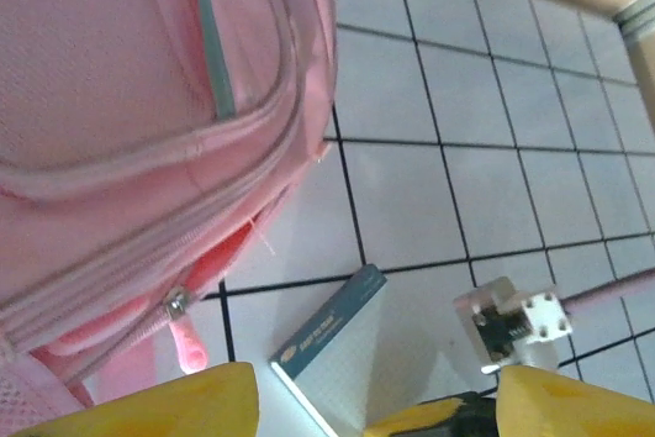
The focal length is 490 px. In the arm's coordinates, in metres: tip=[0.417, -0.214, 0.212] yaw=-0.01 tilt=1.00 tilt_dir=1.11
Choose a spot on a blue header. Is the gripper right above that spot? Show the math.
Blue header: pixel (327, 322)
Going straight down, the gripper lands at: (158, 403)
Error right in the picture ≈ 0.090 m
Error up in the picture ≈ 0.048 m
Picture right, in the arm's axes = (cos(yaw), sin(yaw)) = (cos(-0.01), sin(-0.01)) = (1.000, -0.010)
Picture up, in the arm's axes = (-sin(yaw), cos(yaw)) = (0.010, 1.000)
Move = error right · picture right + error up · picture up = 0.090 · (1.000, -0.010) + 0.048 · (0.010, 1.000) = (0.090, 0.047) m
Target = tip + move = (0.417, -0.214) + (0.090, 0.047) = (0.507, -0.167) m
Length of the move = √(0.090² + 0.047²) = 0.102 m
Lined up (within 0.02 m)? 0.102 ≥ 0.02, so no
